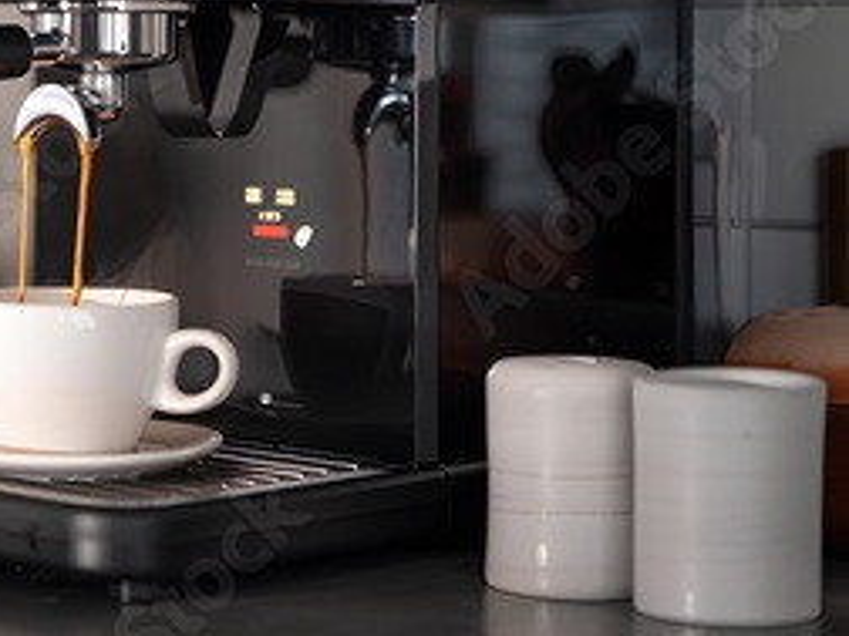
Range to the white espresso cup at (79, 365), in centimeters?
approximately 140.8 cm
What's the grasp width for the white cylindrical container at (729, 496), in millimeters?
approximately 64 mm
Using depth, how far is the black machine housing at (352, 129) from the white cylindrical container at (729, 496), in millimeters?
approximately 213 mm
